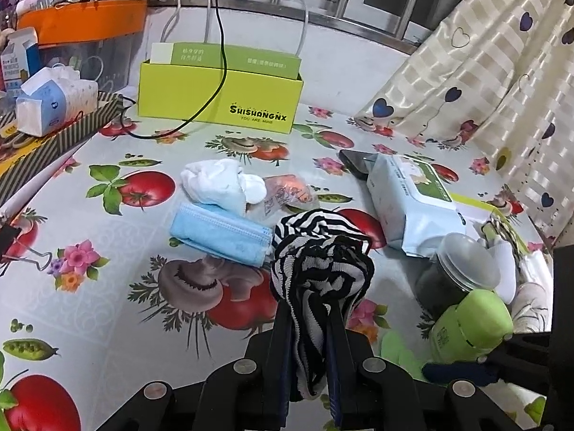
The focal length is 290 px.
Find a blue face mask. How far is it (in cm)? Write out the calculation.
Location: (212, 230)
Endpoints: (213, 254), (230, 212)
Size in the image = sqrt((230 - 213)**2 + (254 - 212)**2) = 45 px
Actual size ~ 3.8 cm
Depth = focal length * actual size / size in the image = 290 * 3.8 / 45 = 24.5 cm
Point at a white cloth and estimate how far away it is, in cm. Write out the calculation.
Location: (221, 182)
Endpoints: (216, 205), (230, 158)
Size in the image = sqrt((230 - 216)**2 + (205 - 158)**2) = 49 px
Actual size ~ 4.4 cm
Depth = focal length * actual size / size in the image = 290 * 4.4 / 49 = 26.0 cm
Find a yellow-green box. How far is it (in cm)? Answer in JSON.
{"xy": [249, 99], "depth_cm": 42.4}
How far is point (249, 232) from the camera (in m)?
0.238
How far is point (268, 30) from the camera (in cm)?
50.1
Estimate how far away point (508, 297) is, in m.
0.256
